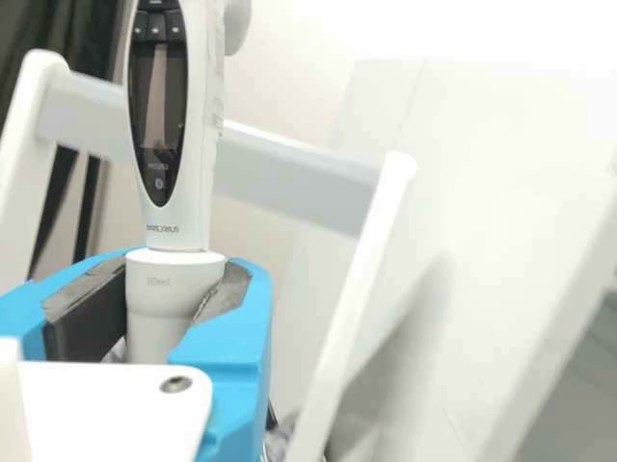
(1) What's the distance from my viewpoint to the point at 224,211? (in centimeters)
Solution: 115.7 cm
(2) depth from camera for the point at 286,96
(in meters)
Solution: 1.056 m
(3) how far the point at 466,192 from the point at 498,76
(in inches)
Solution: 3.2 in
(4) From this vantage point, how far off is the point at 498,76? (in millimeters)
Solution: 292 mm
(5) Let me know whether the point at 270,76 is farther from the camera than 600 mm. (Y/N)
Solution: Y
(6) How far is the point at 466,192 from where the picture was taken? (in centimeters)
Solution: 30.3 cm
